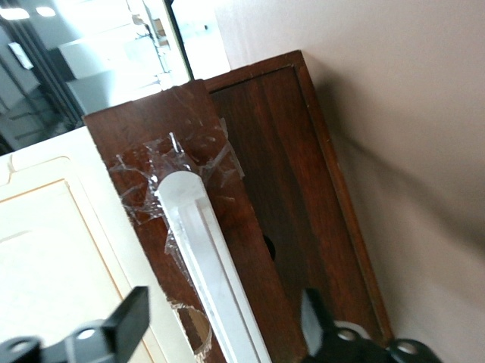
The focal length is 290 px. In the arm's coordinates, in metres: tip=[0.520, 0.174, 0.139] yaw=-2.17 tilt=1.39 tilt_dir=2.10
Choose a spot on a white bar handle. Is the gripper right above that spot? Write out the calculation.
White bar handle: pixel (208, 258)
Spot straight below the gripper: (437, 181)
Gap right in the image ≈ -0.016 m
Gap up in the image ≈ -0.011 m
Image right, in the arm's axes = (cos(yaw), sin(yaw)) = (cos(-2.17), sin(-2.17)) = (-0.564, -0.826)
Image up, in the arm's axes = (-sin(yaw), cos(yaw)) = (0.826, -0.564)
Move = gap right × image right + gap up × image up = -0.016 × (-0.564, -0.826) + (-0.011) × (0.826, -0.564) = (0.000, 0.019) m
Target = tip + move = (0.520, 0.174) + (0.000, 0.019) = (0.520, 0.193) m
Length of the move = √(0.000² + 0.019²) = 0.019 m
Lined up (within 0.02 m)? 0.019 < 0.02, so yes
